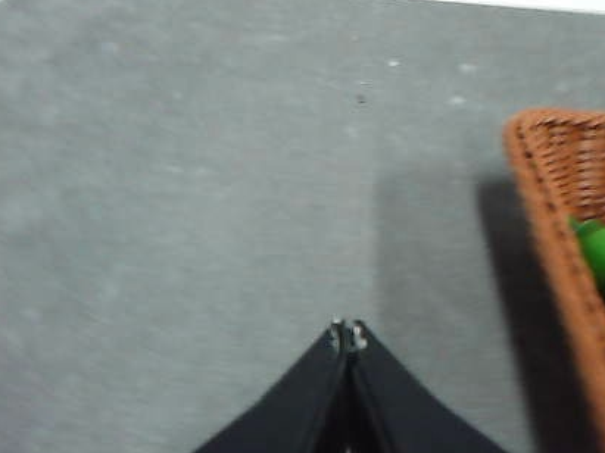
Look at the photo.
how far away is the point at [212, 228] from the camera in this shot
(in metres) 0.351 m.
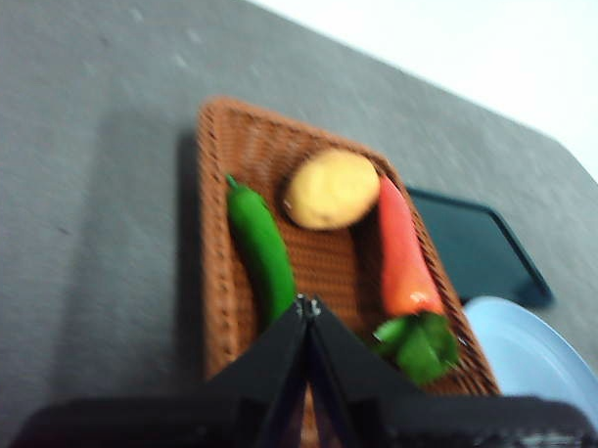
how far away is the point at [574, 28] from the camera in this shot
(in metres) 0.841 m.
